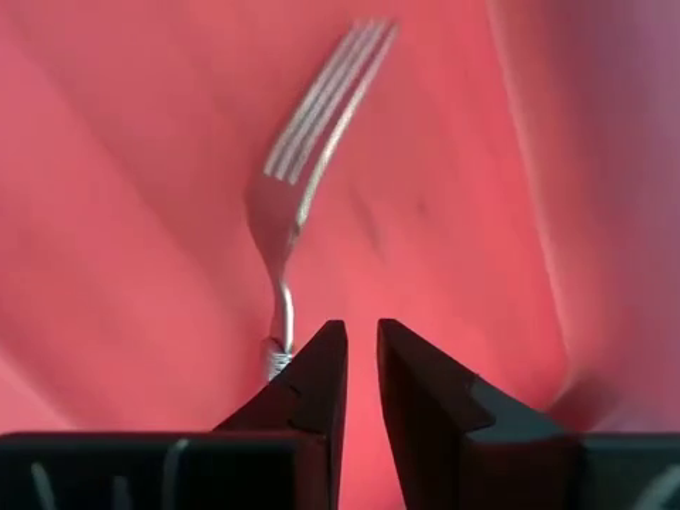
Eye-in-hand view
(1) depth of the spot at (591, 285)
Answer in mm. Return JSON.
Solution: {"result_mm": 178}
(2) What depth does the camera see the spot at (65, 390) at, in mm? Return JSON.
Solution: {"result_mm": 125}
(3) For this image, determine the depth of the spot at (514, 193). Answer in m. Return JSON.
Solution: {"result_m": 0.161}
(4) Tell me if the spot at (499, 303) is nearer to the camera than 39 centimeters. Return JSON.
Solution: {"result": true}
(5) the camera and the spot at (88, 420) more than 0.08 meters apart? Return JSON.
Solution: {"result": true}
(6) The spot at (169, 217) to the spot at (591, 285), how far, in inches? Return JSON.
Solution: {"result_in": 6.0}
